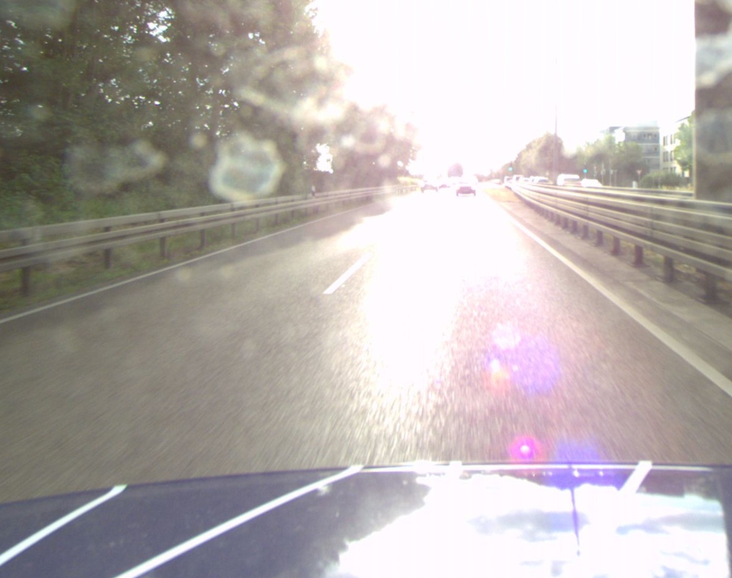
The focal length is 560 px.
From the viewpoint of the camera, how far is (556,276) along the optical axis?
8.66 meters

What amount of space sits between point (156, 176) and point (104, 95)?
3351 mm

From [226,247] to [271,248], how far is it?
2.32m

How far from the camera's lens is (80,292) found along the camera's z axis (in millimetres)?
10437

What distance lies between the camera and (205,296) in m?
8.92

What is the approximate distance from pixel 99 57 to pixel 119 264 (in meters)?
6.37

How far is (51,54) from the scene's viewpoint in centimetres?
2043

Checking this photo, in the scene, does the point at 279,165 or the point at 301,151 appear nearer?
the point at 279,165

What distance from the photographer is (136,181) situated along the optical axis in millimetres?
20476

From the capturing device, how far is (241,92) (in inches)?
1098

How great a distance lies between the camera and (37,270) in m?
9.27

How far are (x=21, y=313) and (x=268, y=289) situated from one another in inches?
136

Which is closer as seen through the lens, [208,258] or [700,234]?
[700,234]

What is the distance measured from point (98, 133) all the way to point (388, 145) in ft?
126

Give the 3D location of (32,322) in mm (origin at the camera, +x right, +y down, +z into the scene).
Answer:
(-4020, 314, 7937)

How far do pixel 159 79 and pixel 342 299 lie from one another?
17039 mm

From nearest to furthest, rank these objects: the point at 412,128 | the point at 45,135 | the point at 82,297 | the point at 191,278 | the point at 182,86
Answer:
the point at 82,297
the point at 191,278
the point at 45,135
the point at 182,86
the point at 412,128

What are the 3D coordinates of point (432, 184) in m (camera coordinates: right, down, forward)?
(7.27, -11.07, 58.26)

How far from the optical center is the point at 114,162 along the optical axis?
18.0 m

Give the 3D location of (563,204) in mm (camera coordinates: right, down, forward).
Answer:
(5144, -2164, 13801)

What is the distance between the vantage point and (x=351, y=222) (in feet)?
68.5

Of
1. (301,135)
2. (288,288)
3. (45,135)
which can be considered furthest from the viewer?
(301,135)

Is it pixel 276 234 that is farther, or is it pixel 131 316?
pixel 276 234
